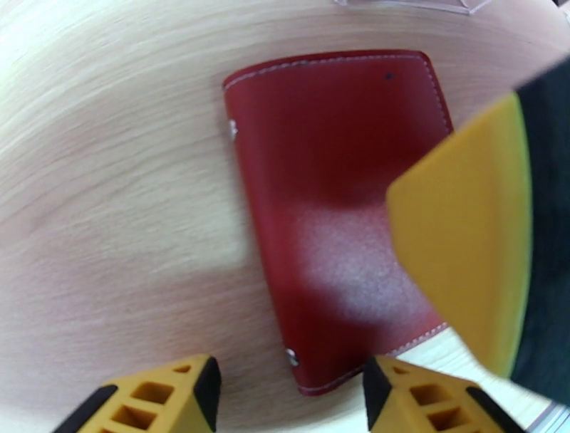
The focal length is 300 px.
Prompt: I want to know how far the card holder at pixel 334,206 is from the camera.
[A] 0.086 meters [B] 0.058 meters
Response: [A]

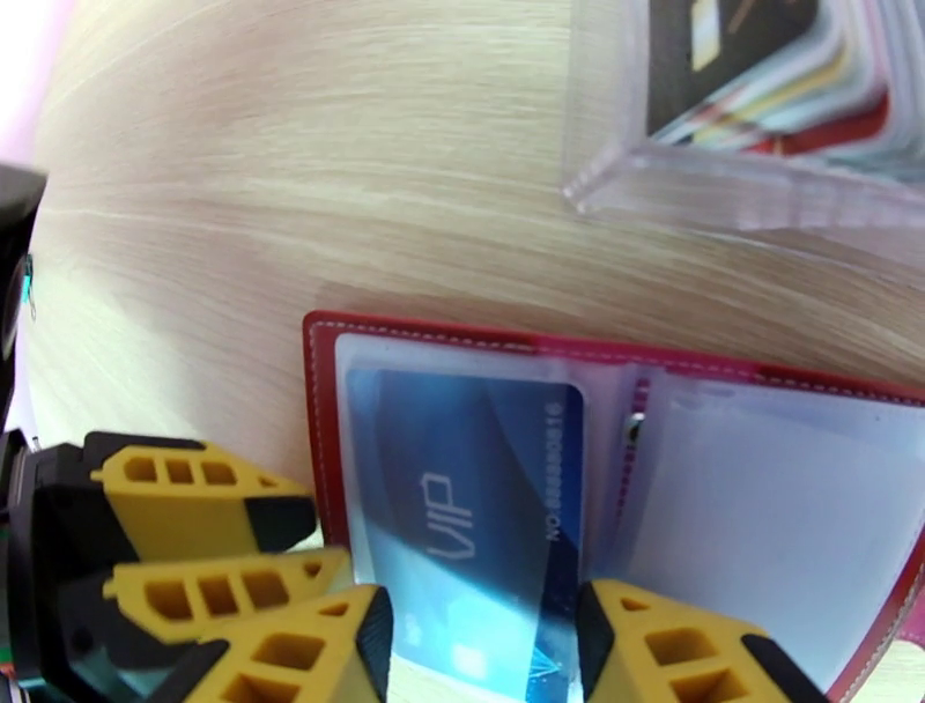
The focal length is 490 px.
Prompt: I want to know how far the teal-blue card at pixel 463,463 is from the camera.
[A] 0.047 meters [B] 0.012 meters [C] 0.023 meters [D] 0.095 meters
Response: [D]

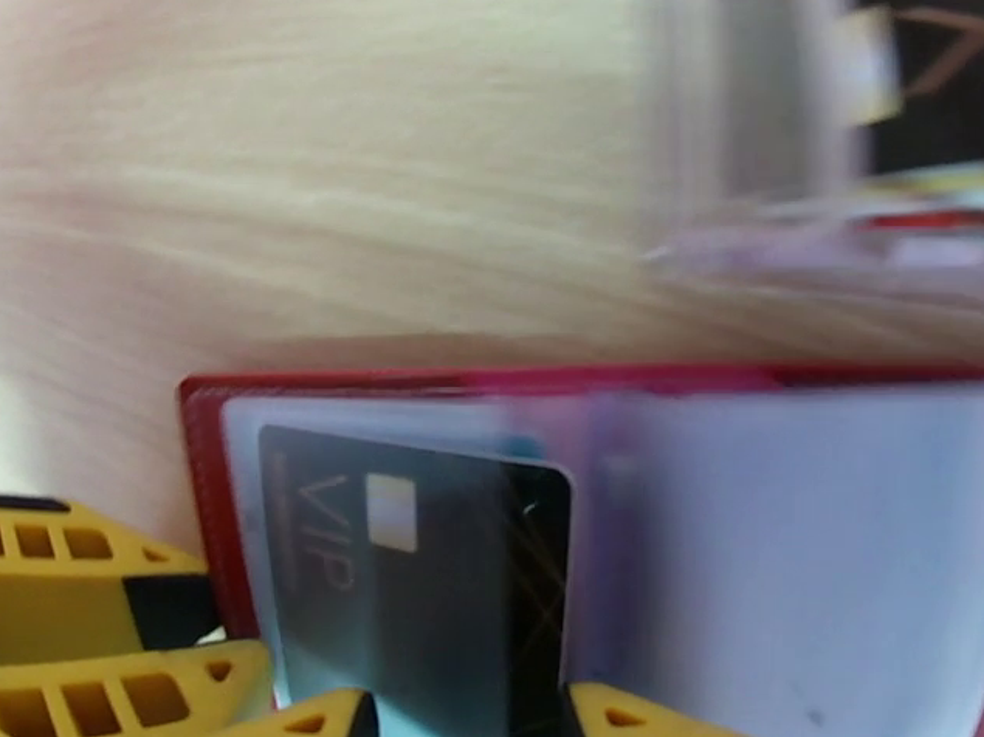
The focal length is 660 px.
Prompt: I want to know how far the dark card at pixel 436,586 is from the camera.
[A] 0.095 meters [B] 0.175 meters
Response: [A]

